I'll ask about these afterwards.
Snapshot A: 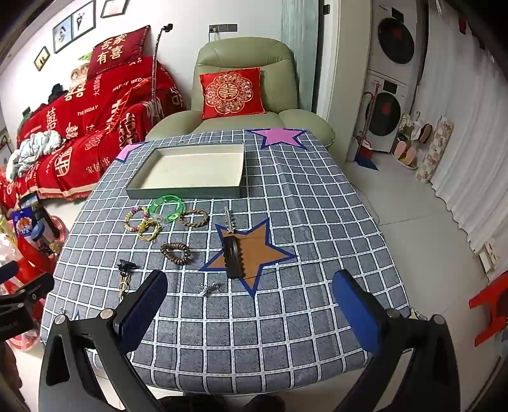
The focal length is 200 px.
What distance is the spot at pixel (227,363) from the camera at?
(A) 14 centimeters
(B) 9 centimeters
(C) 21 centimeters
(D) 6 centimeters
C
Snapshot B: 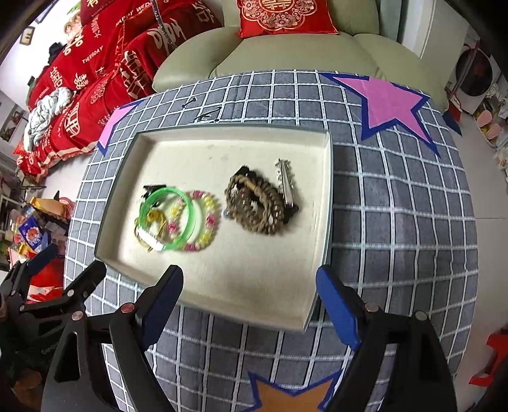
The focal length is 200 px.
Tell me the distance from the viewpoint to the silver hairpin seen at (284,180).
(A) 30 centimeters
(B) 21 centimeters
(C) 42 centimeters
B
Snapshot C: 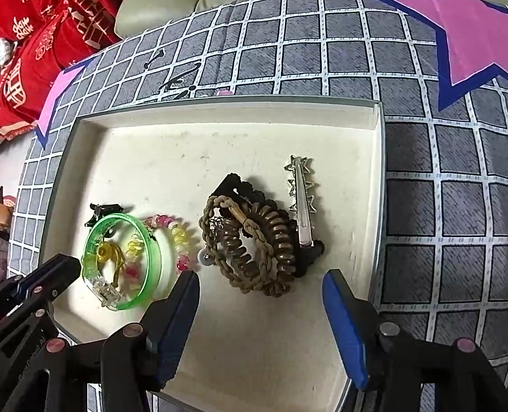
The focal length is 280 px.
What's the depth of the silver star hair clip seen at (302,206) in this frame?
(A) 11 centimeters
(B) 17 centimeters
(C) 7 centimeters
B
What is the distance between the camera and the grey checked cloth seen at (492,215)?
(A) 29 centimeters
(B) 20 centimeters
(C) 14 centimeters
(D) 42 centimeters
C
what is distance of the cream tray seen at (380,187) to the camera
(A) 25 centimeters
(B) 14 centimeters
B
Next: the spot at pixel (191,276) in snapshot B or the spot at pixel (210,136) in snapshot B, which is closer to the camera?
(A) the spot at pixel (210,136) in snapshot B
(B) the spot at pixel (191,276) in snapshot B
B
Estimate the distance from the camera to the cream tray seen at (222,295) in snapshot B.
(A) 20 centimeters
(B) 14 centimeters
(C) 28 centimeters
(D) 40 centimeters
A
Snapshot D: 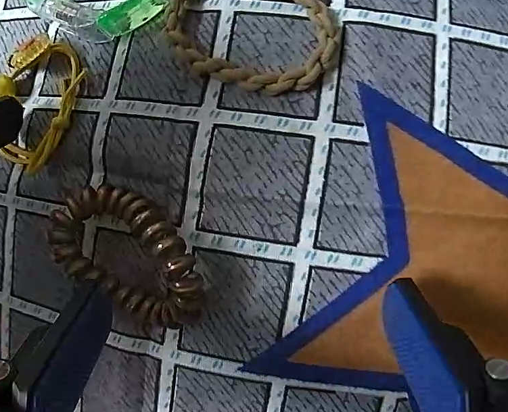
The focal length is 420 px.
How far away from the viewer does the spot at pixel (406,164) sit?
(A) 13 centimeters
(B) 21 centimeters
A
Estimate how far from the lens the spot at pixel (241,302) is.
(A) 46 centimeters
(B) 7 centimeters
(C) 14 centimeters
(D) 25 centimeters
C
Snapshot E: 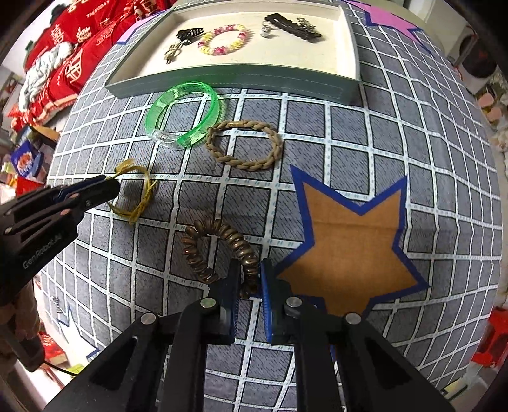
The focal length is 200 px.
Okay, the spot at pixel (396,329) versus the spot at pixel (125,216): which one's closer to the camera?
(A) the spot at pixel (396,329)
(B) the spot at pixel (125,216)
A
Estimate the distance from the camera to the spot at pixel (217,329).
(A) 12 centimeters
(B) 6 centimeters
B
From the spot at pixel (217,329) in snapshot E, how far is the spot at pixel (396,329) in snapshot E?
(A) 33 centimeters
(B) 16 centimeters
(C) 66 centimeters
B
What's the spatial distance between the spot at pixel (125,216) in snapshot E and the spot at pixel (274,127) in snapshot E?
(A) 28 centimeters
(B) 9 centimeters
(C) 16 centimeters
C
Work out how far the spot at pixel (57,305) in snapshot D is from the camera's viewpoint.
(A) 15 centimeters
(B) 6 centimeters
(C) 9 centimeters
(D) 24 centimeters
A
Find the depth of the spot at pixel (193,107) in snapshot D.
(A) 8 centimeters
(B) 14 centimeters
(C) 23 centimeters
B
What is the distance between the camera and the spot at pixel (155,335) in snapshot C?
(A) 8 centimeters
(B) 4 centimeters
A
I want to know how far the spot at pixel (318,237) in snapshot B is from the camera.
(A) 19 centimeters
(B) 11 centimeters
A
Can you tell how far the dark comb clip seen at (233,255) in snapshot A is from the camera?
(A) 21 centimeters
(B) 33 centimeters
B
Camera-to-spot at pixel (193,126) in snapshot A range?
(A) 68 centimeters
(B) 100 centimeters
B
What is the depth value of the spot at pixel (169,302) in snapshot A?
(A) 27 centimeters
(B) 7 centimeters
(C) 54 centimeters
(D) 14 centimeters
A
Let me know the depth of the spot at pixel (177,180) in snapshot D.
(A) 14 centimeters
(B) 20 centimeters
A
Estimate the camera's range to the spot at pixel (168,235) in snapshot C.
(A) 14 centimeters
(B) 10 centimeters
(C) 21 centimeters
C
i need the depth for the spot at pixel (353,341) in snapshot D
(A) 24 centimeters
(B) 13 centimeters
B
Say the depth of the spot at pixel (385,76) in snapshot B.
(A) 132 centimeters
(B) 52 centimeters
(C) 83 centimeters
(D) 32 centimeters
D
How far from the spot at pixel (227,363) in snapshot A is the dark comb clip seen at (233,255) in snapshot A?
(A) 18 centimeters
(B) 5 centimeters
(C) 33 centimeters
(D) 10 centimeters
A
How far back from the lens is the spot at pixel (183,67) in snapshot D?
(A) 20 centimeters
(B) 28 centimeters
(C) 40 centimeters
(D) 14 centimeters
D
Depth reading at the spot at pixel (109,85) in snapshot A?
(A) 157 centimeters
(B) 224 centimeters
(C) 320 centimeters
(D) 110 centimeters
D
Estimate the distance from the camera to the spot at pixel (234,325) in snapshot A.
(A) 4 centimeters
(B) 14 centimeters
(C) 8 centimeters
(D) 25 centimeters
D
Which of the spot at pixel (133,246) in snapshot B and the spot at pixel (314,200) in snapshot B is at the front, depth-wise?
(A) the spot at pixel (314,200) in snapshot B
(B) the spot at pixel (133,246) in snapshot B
A
